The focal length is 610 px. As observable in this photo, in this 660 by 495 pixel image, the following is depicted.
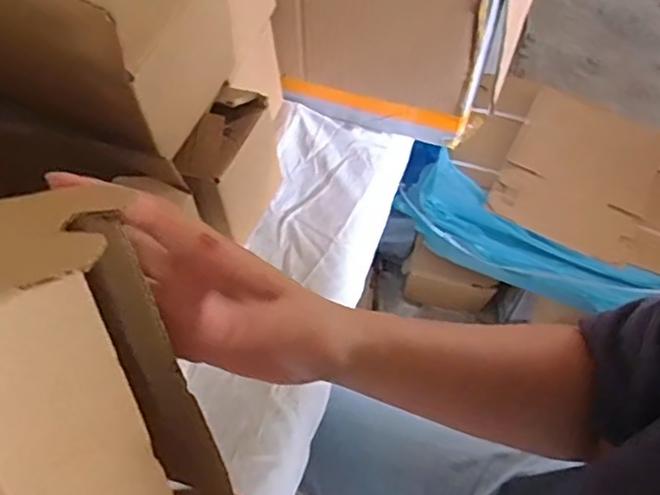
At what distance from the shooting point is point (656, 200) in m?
0.894

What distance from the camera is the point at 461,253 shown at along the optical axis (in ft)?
3.147

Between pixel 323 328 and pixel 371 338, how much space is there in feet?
0.150

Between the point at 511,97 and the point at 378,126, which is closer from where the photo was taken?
the point at 378,126

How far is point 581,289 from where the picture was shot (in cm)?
87.8

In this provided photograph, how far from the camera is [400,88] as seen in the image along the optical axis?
592 mm

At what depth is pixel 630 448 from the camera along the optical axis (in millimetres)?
278

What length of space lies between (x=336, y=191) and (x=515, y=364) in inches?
11.75

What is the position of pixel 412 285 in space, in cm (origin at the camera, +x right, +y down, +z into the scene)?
(16.1, 7.5, 118.1)

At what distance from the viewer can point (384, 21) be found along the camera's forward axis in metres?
0.537

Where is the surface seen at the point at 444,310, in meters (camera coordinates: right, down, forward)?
(0.237, 0.129, 1.250)

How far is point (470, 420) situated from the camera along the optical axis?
36.2 cm

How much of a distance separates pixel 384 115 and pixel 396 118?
0.043 ft

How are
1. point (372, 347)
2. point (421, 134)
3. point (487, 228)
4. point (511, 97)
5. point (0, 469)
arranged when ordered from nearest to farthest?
point (0, 469), point (372, 347), point (421, 134), point (487, 228), point (511, 97)

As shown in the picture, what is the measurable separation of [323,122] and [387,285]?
0.642 metres

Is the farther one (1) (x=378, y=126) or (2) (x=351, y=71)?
(1) (x=378, y=126)

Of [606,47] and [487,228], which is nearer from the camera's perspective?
[487,228]

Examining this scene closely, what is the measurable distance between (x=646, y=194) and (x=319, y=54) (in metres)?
0.587

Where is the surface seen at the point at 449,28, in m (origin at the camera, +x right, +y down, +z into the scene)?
(0.102, -0.188, 0.520)

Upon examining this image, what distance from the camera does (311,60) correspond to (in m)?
0.594

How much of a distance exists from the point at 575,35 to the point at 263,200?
1.328 meters

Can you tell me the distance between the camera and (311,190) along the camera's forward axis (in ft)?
2.004

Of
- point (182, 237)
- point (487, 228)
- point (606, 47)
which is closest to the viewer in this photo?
point (182, 237)
